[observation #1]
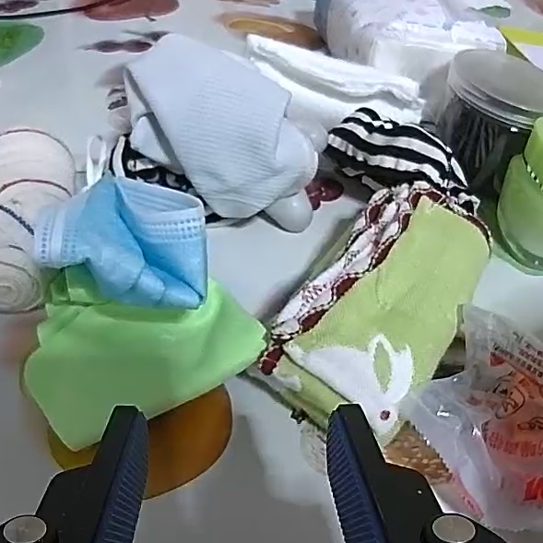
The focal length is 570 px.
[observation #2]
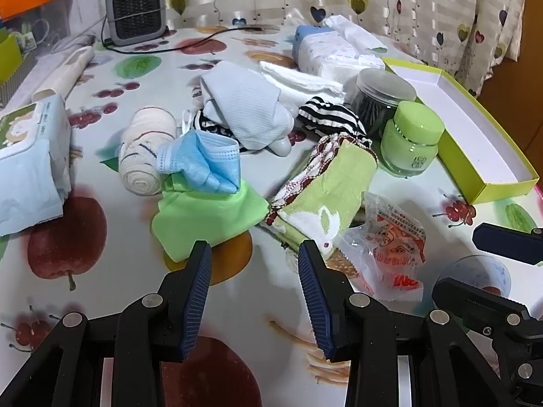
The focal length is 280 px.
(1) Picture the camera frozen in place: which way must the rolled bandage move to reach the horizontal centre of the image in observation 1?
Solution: right
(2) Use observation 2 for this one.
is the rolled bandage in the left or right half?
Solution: left
